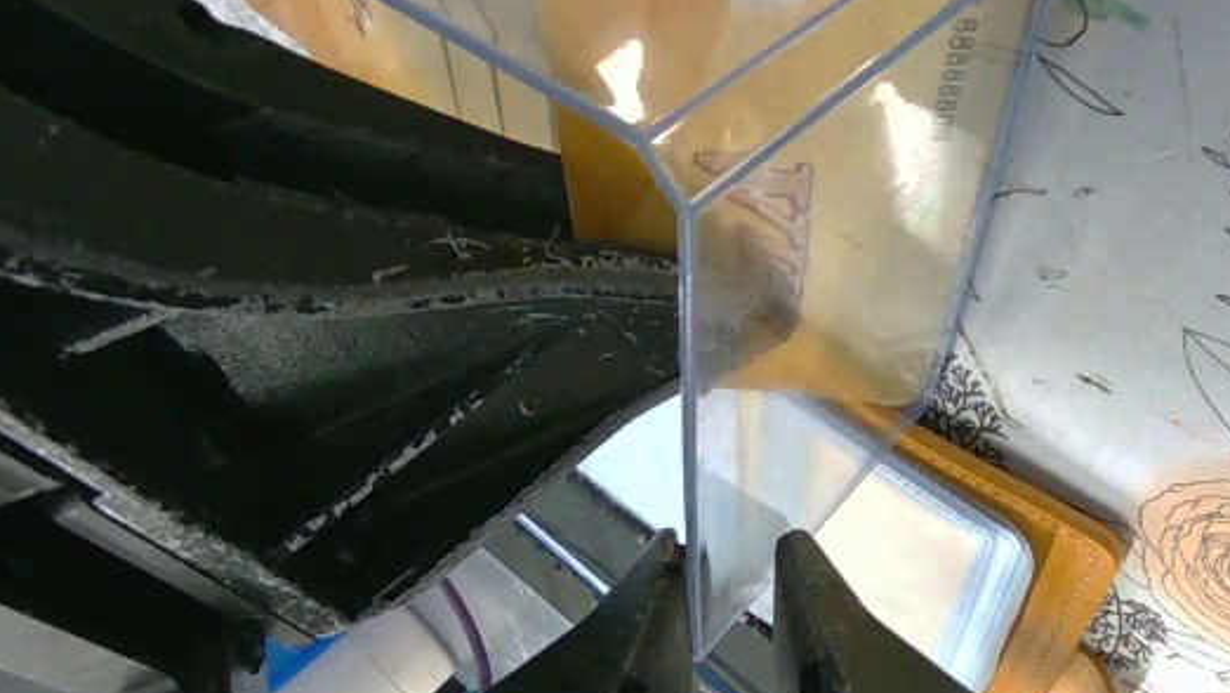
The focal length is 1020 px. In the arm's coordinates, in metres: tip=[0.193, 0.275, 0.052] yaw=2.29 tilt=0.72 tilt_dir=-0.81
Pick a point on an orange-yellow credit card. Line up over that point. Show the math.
Orange-yellow credit card: at (830, 232)
Spot straight below the gripper: (847, 434)
Error right in the picture ≈ -0.002 m
Error up in the picture ≈ 0.045 m
Picture right, in the arm's axes = (cos(yaw), sin(yaw)) = (cos(2.29), sin(2.29)) = (-0.659, 0.752)
Picture up, in the arm's axes = (-sin(yaw), cos(yaw)) = (-0.752, -0.659)
Move = error right * picture right + error up * picture up = -0.002 * (-0.659, 0.752) + 0.045 * (-0.752, -0.659) = (-0.033, -0.031) m
New position = tip + move = (0.193, 0.275) + (-0.033, -0.031) = (0.160, 0.244) m
Distance to move = sqrt((-0.033)^2 + (-0.031)^2) = 0.045 m
Lined up already (within 0.02 m)? 0.045 >= 0.02, so no
